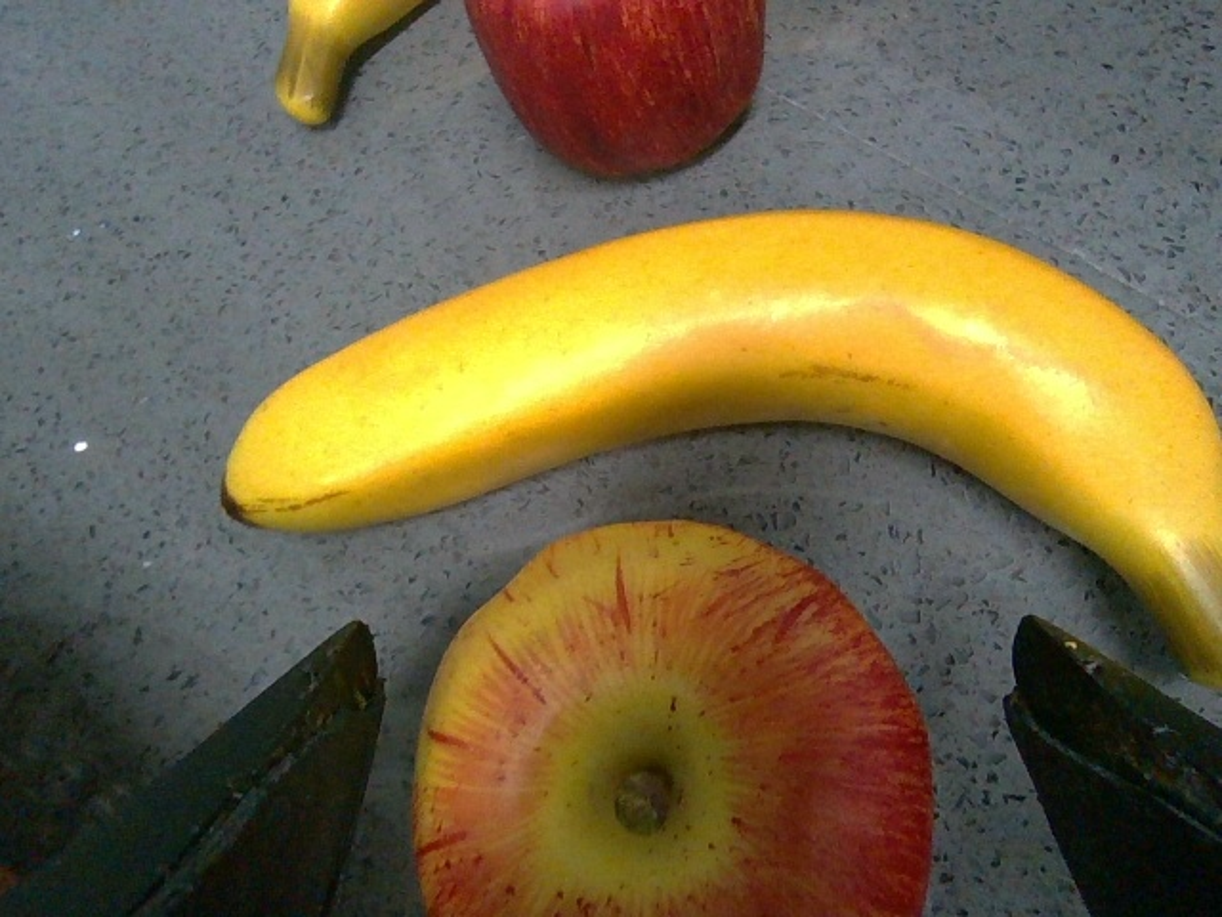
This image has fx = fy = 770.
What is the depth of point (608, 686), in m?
0.088
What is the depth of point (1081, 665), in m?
0.085
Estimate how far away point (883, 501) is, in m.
0.158
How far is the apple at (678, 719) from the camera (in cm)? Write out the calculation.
Actual size: about 6.0 cm
Edges: (424, 719), (921, 719)
Size in pixels = 921 - 424 = 497 px
Depth = focal length * actual size / size in pixels = 770 * 6.0 / 497 = 9.3 cm
